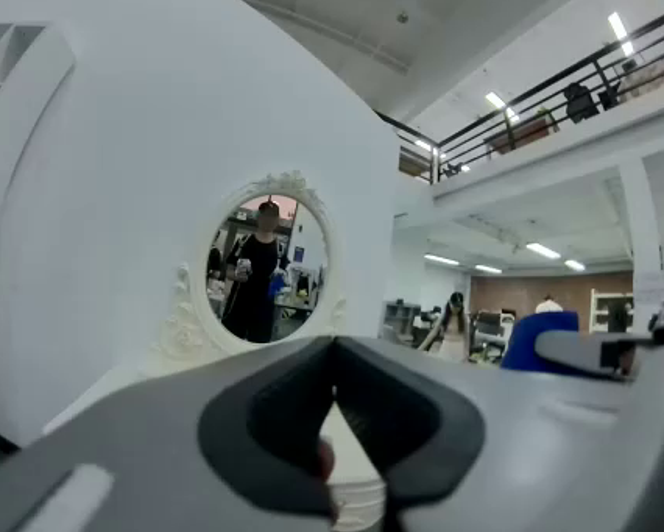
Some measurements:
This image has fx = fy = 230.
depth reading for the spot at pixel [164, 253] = 2.3 feet
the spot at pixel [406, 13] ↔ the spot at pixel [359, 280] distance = 15.5 feet
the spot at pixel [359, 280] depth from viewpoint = 3.3 feet
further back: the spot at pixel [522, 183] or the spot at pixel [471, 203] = the spot at pixel [471, 203]
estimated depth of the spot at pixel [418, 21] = 8.6 feet
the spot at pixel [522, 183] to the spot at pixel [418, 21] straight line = 11.5 feet
